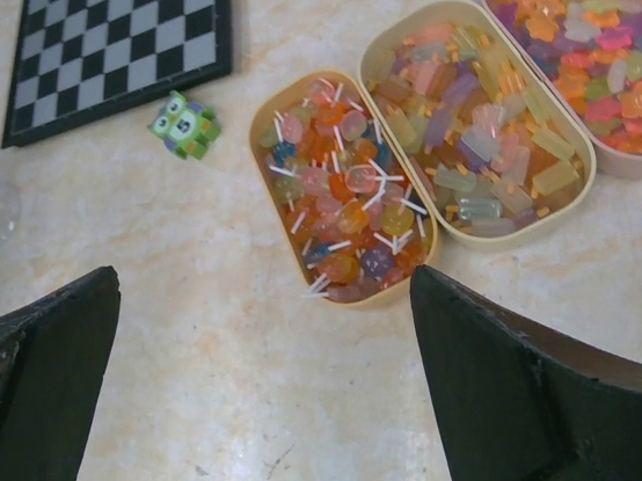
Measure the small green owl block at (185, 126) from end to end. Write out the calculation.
Actual span ≈ 5.2 cm
Opposite edges: (169, 149), (201, 105)
Apparent span = √((201 − 169)² + (149 − 105)²) = 54 px
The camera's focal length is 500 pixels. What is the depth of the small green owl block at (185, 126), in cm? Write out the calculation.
Depth = focal length × actual span ÷ apparent span = 500 × 5.2 ÷ 54 = 48.1 cm
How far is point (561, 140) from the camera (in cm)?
32.9
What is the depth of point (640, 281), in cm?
30.6
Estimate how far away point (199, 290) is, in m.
0.442
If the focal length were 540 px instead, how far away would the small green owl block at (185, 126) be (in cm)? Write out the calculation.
Depth = focal length × actual span ÷ apparent span = 540 × 5.2 ÷ 54 = 52.0 cm
